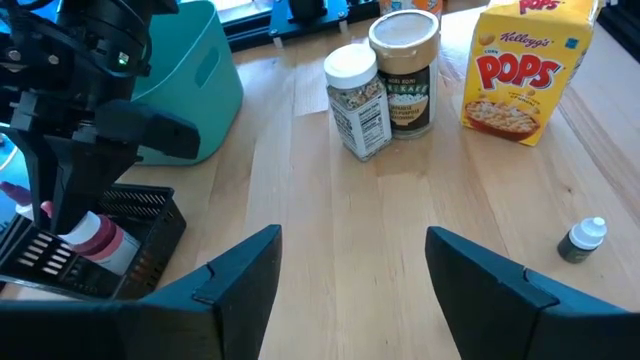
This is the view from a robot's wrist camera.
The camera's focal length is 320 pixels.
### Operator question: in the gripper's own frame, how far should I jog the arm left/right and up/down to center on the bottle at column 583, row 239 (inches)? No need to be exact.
Right 7 inches / down 2 inches.

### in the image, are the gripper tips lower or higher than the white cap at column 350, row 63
Lower.

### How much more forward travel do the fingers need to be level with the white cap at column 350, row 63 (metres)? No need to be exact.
0.19 metres.

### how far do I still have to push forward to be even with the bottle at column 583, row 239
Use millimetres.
96 millimetres.

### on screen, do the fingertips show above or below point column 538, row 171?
Below.

